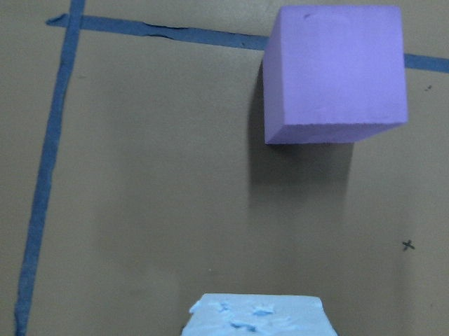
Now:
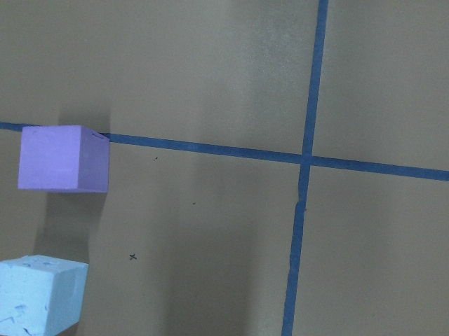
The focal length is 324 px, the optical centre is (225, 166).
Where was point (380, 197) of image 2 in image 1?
out of view
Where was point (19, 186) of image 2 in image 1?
[289, 121]
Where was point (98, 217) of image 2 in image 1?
[343, 183]
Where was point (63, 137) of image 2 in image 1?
[368, 27]
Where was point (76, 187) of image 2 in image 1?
[404, 120]
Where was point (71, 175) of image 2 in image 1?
[393, 98]
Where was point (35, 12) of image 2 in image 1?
out of view
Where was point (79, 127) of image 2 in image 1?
[397, 8]
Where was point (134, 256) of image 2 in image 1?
[410, 244]
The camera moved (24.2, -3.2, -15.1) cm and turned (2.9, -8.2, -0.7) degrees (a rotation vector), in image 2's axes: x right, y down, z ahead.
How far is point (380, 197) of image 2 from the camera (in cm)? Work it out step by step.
Same point in image 1: out of view, so can't triangulate
Estimated depth ≈ 32.1 cm
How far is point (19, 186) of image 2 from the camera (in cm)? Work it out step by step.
Same point in image 1: (289, 121)
Lens distortion: small
With the camera's turn undone = (289, 121) rotated by (-2.9, 8.2, 0.7) degrees = (339, 137)
Shift in x = 339 - 19 = 320 px
Pixels from centre = 339 - 225 = 114 px
Depth = (focal length × move right - pixels from centre × move ahead) / shift = (324 × 24.2 - 114 × (-15.1)) / 320 = (7840.8 - (-1721.4)) / 320 = 9562.2 / 320 = 29.9 cm
